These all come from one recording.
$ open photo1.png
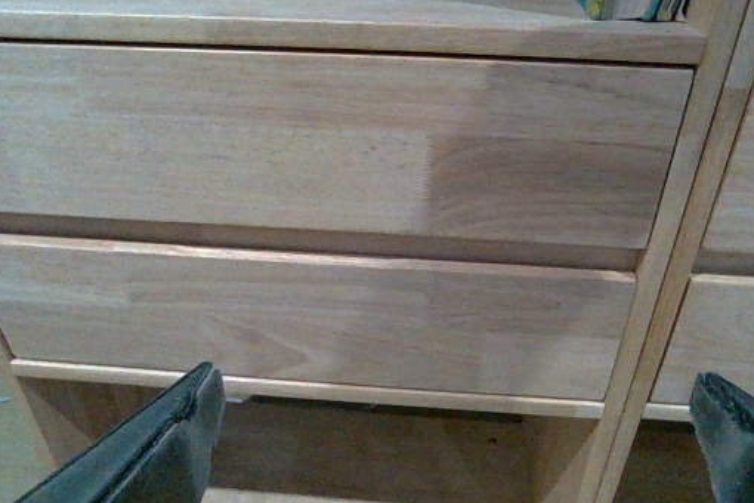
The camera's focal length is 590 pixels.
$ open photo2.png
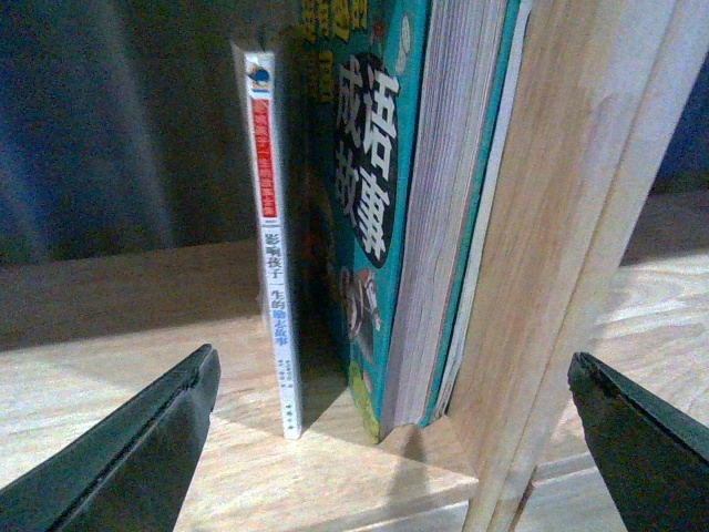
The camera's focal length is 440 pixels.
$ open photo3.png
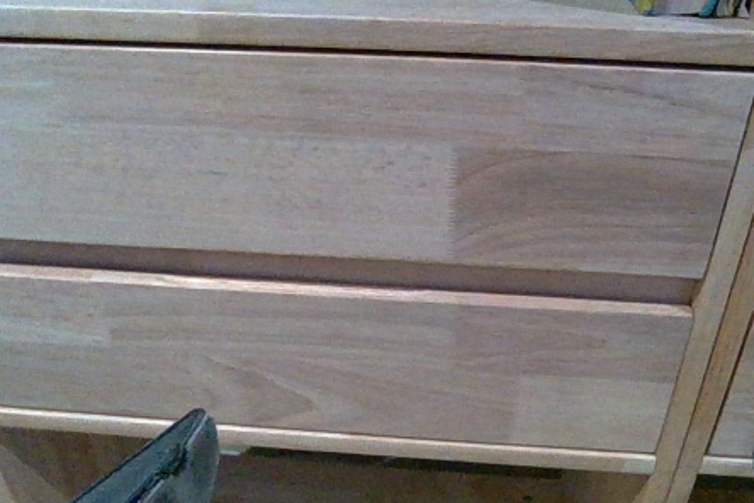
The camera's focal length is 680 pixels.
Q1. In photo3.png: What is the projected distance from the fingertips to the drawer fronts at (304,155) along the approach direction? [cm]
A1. around 31.5cm

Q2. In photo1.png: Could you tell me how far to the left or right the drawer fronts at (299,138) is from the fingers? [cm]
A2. left 7.9cm

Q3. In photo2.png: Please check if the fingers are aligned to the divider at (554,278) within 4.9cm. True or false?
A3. false

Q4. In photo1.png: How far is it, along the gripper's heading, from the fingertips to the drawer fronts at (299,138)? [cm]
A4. around 31.4cm

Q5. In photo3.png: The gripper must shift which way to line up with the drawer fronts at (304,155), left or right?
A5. left

